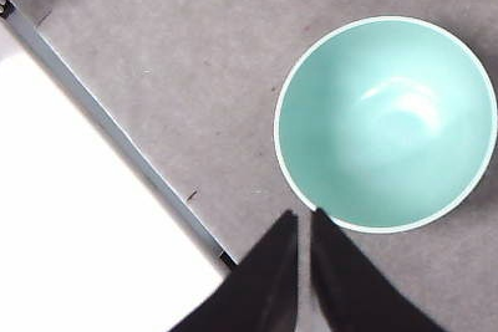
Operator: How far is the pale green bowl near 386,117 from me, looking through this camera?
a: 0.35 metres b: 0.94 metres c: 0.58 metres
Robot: a
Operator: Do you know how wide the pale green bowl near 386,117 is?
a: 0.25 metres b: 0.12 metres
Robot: b
